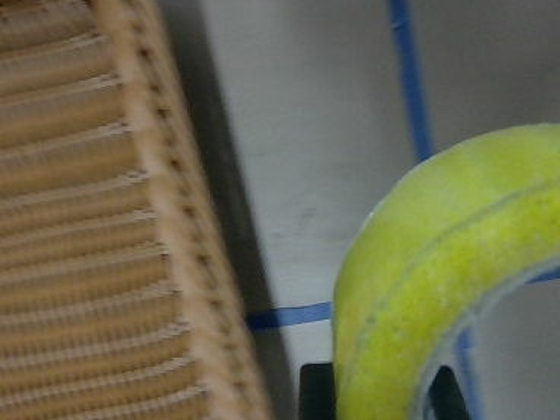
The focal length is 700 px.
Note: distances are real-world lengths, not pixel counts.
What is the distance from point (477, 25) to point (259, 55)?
10.1cm

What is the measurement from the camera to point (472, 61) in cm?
31.7

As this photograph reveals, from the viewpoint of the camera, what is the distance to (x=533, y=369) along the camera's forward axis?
1.178 ft

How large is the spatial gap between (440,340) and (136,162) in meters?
0.24

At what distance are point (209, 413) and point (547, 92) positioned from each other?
0.757ft

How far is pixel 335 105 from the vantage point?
32.7 cm

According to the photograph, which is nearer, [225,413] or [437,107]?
[437,107]

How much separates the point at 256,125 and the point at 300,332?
4.24 inches

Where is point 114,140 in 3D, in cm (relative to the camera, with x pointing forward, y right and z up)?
(33.4, -7.7, 3.3)

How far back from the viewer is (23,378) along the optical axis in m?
0.37

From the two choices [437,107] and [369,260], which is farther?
[437,107]

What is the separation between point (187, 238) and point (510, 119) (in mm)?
159

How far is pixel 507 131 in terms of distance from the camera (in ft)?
0.51

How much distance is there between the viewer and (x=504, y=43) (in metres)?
0.31

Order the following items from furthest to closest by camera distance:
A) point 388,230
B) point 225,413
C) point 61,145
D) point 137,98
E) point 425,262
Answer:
point 225,413 > point 61,145 > point 137,98 > point 388,230 > point 425,262

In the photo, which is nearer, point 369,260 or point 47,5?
point 369,260

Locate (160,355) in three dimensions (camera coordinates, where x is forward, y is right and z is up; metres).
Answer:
(0.363, -0.059, -0.072)

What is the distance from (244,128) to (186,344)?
113 millimetres

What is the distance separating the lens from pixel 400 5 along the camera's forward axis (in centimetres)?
31.2

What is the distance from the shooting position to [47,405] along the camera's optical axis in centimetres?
37.4

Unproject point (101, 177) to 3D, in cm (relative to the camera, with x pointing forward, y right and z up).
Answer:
(34.0, -8.5, 1.6)

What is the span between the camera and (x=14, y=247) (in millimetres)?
351

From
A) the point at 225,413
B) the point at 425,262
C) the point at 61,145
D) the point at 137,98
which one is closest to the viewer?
the point at 425,262
